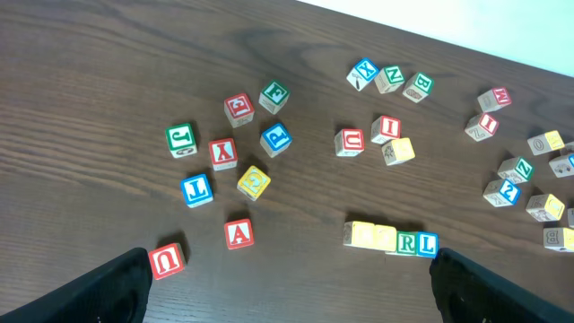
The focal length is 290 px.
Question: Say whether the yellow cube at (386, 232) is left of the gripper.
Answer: no

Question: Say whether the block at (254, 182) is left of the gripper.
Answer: yes

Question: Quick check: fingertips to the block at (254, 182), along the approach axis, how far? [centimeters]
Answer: approx. 23.6 centimeters

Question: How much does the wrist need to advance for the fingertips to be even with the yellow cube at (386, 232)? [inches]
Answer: approx. 8.8 inches

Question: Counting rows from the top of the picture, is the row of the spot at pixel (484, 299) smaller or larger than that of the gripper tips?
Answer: larger

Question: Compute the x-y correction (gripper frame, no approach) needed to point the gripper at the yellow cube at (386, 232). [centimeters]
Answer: right by 12.4 centimeters, then down by 17.3 centimeters

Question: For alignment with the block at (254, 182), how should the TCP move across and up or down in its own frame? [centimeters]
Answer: left by 4.2 centimeters, then down by 10.6 centimeters

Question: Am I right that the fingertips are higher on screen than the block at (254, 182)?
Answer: no

